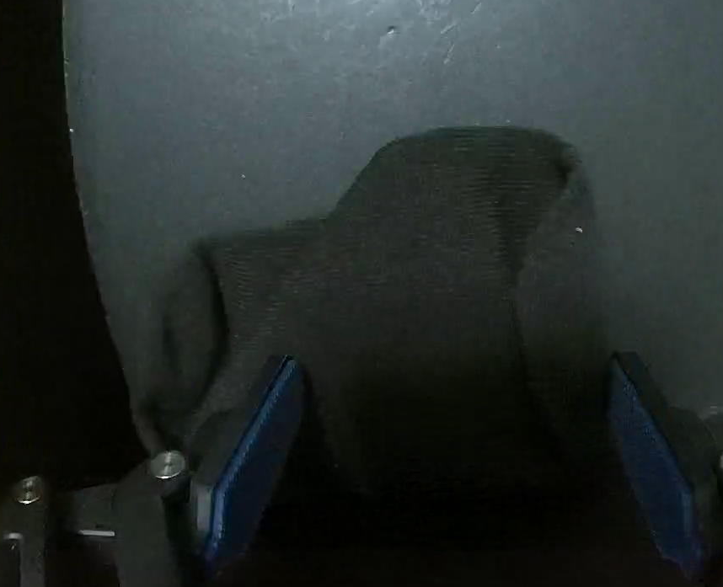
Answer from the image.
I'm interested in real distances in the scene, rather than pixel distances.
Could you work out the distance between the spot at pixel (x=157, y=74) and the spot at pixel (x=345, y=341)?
3.3 inches
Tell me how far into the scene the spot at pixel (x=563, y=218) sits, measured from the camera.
4.5 inches
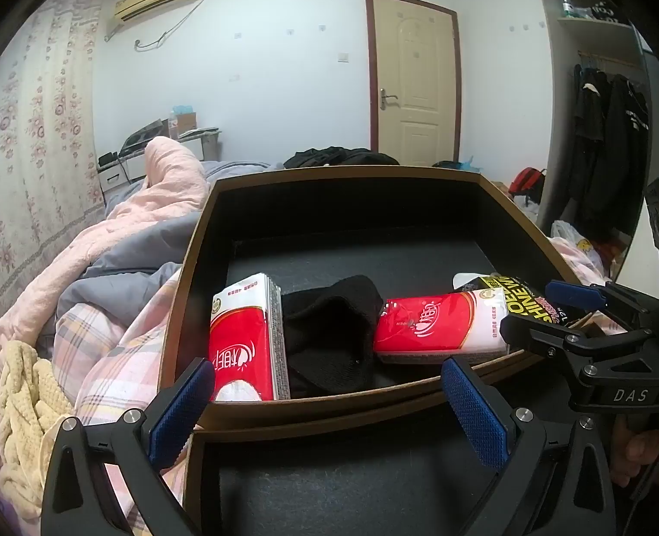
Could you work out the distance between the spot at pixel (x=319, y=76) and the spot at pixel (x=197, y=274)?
90.9 inches
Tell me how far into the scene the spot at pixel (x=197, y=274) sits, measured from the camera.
7.3 inches
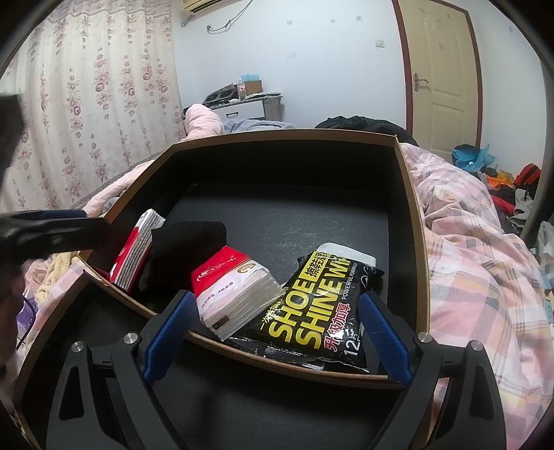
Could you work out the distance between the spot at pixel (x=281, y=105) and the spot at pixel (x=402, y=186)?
87.5 inches
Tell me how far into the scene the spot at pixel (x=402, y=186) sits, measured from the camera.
7.1 inches
